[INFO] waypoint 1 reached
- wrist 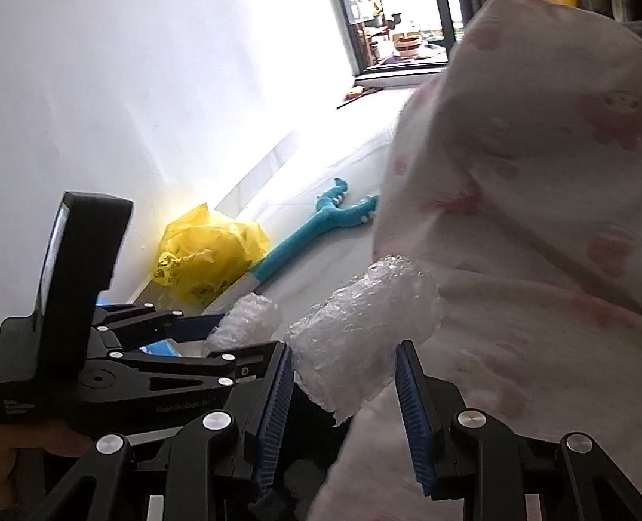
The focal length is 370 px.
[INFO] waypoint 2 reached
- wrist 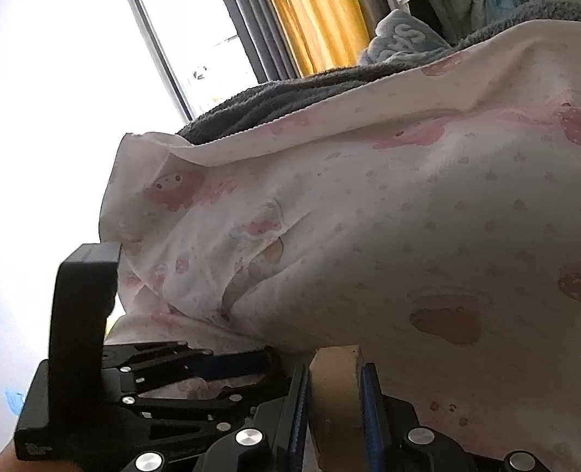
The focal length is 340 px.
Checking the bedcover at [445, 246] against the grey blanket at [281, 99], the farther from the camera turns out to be the grey blanket.
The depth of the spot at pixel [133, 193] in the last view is 36 centimeters.
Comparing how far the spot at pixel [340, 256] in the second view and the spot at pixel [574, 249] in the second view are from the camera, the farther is the spot at pixel [340, 256] in the second view.
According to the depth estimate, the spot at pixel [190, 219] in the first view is 101 centimeters from the camera.
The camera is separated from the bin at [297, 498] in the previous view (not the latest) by 52 centimeters.
